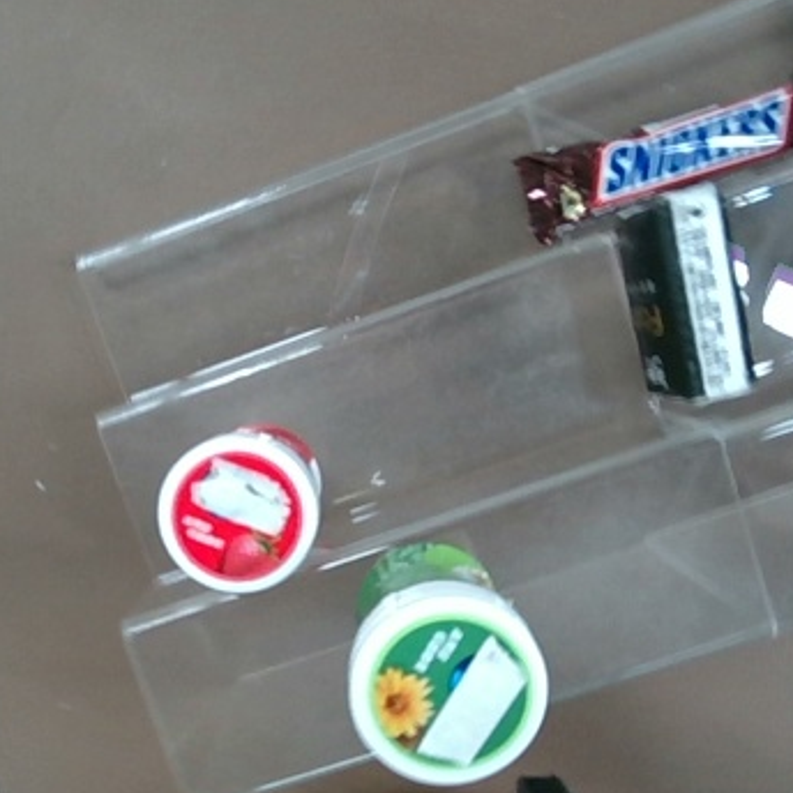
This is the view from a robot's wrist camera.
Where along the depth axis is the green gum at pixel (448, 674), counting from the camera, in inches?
approx. 9.6 inches
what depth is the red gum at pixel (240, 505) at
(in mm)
approx. 304 millimeters
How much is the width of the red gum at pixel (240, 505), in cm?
approx. 5.5 centimeters
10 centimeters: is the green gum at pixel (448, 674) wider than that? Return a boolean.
false
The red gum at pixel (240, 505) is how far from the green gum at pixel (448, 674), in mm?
approx. 97 millimeters
